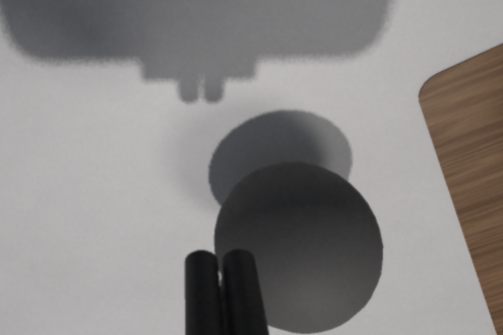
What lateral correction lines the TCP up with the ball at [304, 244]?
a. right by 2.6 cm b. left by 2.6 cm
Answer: a. right by 2.6 cm
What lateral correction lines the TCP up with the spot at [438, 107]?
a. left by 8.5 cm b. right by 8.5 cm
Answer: b. right by 8.5 cm
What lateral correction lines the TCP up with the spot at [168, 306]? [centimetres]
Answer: left by 1.7 cm
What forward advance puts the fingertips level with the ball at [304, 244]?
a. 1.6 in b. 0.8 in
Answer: b. 0.8 in
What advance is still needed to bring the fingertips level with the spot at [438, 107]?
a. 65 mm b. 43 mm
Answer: a. 65 mm
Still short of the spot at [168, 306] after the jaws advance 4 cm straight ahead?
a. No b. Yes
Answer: b. Yes
